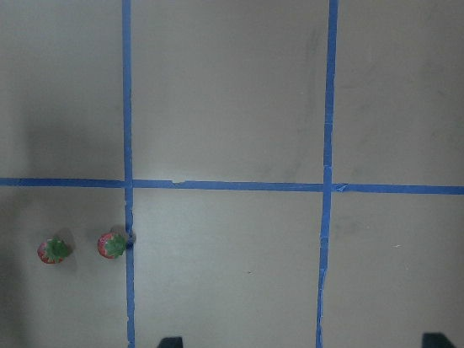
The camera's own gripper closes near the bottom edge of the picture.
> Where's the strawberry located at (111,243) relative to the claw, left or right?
In the photo, the strawberry located at (111,243) is found to the left of the gripper.
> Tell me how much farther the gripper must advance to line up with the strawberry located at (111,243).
The fingertips would draw even with the strawberry located at (111,243) after a forward move of 297 millimetres.
